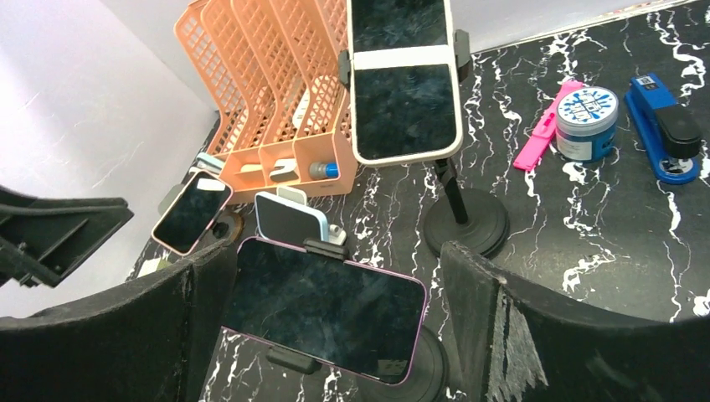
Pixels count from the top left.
Operator: Would the gripper have to move left or right to meet the pink-rimmed phone at (323,310)?
Robot: left
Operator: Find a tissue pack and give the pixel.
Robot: no tissue pack in view
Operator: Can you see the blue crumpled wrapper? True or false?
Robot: false
